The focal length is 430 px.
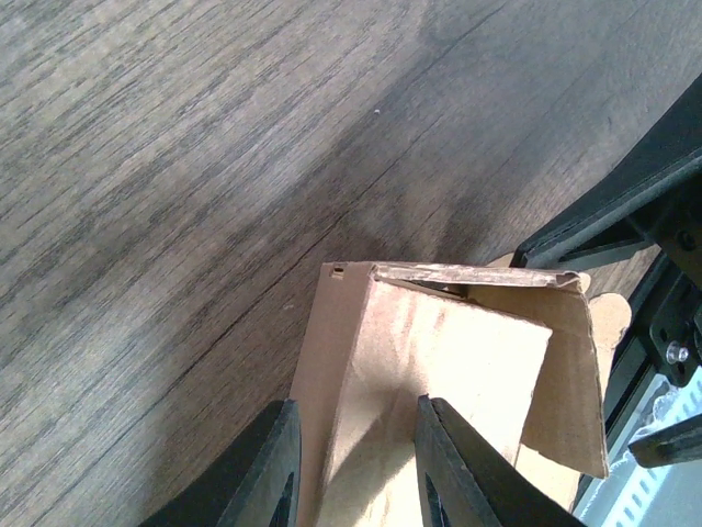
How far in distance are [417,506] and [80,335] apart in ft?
0.39

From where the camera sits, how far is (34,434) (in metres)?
0.14

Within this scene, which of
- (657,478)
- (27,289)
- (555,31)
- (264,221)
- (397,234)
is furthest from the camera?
(657,478)

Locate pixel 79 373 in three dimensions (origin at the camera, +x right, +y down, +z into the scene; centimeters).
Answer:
(-9.3, 3.6, 14.3)

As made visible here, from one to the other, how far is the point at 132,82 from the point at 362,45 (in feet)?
0.30

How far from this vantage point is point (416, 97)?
0.633 ft

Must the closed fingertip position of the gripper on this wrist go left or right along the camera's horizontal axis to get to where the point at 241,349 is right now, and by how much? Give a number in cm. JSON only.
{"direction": "left", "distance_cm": 4.5}

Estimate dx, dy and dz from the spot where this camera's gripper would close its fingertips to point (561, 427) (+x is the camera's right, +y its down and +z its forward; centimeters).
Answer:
(5.3, 0.7, 1.6)

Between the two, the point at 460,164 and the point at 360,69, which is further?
the point at 460,164

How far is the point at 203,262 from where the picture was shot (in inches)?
6.23

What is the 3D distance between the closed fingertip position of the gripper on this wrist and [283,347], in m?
0.09

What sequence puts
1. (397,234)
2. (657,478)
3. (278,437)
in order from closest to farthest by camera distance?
1. (278,437)
2. (397,234)
3. (657,478)

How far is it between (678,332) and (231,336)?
0.29 m

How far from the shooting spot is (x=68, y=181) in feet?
0.45

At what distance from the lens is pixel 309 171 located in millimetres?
174

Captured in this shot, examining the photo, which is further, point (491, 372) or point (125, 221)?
point (125, 221)

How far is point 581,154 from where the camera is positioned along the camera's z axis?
245mm

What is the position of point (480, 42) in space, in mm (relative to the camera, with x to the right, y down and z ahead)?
(61, -109, 207)

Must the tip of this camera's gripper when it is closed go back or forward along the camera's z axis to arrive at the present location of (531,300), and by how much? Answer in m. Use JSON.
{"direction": "forward", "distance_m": 0.020}

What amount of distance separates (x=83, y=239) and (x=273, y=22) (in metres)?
0.10

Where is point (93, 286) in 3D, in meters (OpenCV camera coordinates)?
(-0.088, 0.006, 0.143)

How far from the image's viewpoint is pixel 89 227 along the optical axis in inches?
5.55

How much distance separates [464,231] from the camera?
0.694 ft

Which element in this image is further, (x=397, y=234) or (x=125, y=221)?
(x=397, y=234)

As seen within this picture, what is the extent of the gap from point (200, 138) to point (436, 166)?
0.10m

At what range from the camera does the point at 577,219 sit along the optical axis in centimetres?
12.1

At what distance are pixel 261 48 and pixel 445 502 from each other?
0.523 feet
